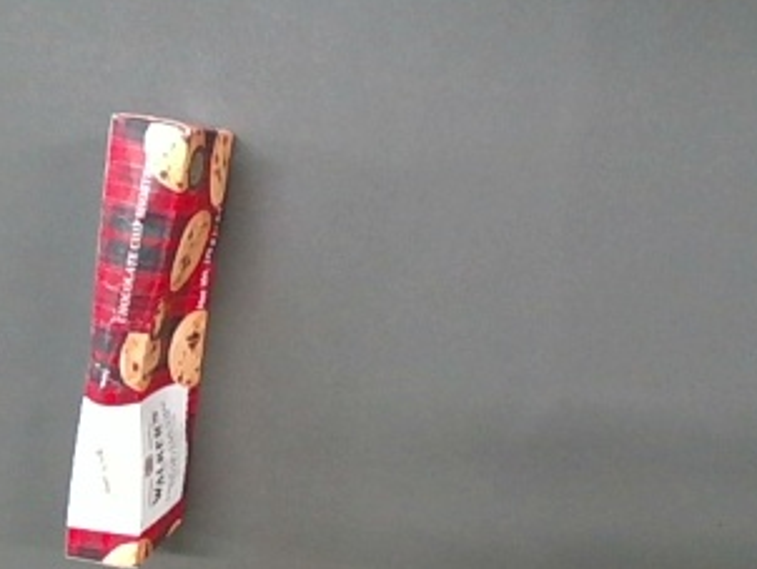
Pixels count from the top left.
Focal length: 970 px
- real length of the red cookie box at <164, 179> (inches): 8.9
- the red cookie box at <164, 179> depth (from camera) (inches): 18.2
